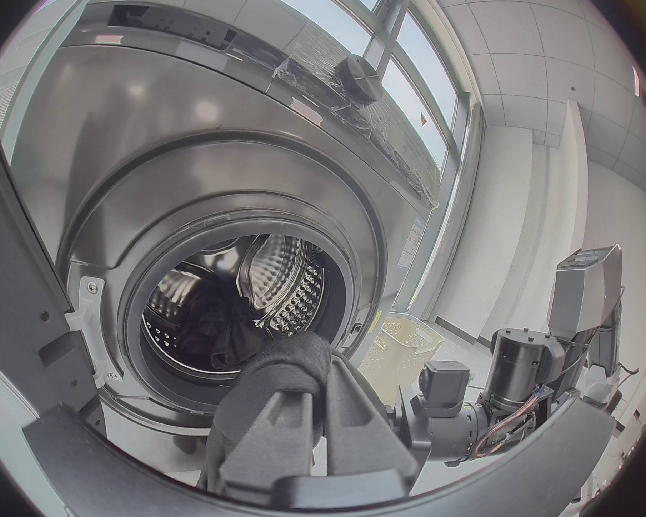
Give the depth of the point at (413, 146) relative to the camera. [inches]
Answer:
approx. 10 inches
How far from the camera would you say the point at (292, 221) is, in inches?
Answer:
approx. 7 inches
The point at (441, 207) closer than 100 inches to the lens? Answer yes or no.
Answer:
yes
